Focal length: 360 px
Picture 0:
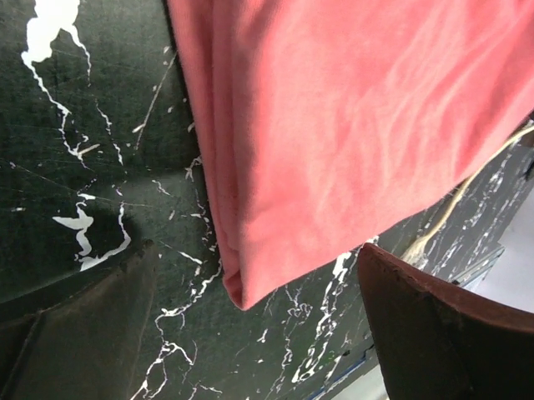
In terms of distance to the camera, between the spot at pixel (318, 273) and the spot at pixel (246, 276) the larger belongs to the spot at pixel (318, 273).
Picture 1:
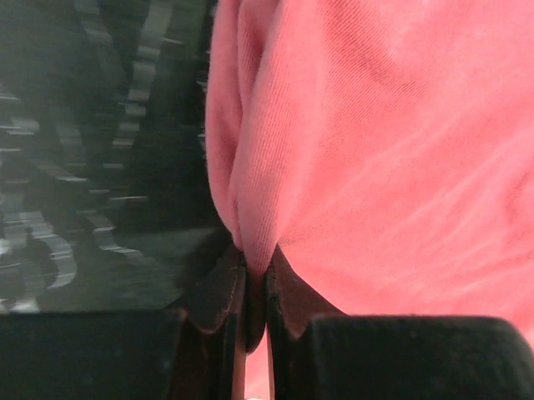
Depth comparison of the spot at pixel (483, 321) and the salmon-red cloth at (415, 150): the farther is the salmon-red cloth at (415, 150).
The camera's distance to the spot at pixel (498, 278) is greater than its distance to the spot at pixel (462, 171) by 3.3 centimeters.
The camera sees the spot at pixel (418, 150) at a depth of 15.2 centimeters.
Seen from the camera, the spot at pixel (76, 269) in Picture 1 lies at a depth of 16.2 centimeters.
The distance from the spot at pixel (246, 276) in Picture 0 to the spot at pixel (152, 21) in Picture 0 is 11.3 centimeters.
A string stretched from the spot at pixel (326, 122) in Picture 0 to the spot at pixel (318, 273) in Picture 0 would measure 15.6 centimeters.
